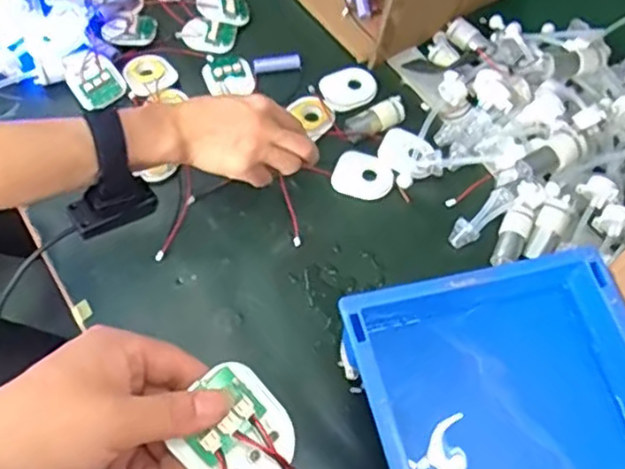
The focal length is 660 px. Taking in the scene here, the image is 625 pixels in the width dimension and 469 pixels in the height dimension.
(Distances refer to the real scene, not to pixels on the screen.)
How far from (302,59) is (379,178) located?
0.173 m

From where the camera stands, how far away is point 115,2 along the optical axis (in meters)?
0.744

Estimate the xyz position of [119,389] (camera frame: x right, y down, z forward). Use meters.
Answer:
(-0.079, 0.064, 0.271)

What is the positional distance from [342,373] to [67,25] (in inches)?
18.90

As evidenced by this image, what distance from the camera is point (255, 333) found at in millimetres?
574

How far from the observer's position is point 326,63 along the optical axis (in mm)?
722

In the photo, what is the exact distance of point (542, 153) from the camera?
597 millimetres

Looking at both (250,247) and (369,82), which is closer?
(250,247)

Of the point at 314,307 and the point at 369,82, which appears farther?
the point at 369,82

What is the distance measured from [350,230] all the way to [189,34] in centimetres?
30.0

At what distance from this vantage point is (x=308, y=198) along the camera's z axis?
0.640 meters

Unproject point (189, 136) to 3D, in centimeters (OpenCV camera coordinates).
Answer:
(-10.3, -8.2, 54.9)

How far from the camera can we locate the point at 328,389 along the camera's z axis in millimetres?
551

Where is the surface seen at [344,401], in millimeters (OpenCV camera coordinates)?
(27, 139, 546)

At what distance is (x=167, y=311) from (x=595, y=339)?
36.4cm

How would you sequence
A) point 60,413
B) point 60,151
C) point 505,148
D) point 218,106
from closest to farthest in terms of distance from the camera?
point 60,413 → point 60,151 → point 218,106 → point 505,148

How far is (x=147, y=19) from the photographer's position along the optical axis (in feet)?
2.411

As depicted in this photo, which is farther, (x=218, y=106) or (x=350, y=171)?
(x=350, y=171)

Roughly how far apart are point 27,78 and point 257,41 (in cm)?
24.6

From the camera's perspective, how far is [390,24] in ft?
2.190

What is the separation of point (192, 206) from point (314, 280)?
0.139 m

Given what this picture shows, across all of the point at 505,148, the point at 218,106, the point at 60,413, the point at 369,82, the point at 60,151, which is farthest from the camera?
the point at 369,82

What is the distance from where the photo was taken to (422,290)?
50.3 centimetres
